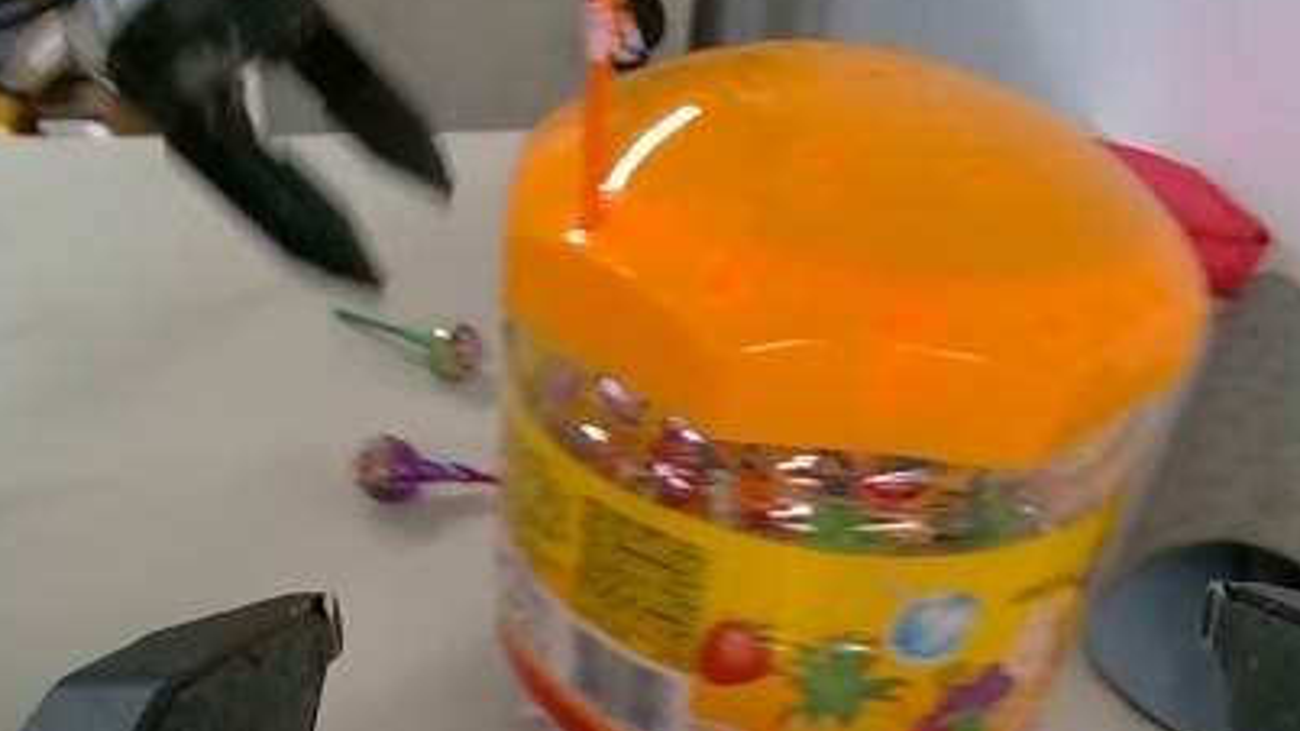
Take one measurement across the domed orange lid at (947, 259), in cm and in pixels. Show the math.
Actual size ≈ 13.5 cm
Opposite edges: (513, 214), (1201, 286)
Size in pixels = √((1201 - 513)² + (286 - 214)²) = 692 px
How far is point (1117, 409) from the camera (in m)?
0.237
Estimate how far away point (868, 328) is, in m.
0.219
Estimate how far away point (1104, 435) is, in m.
0.239
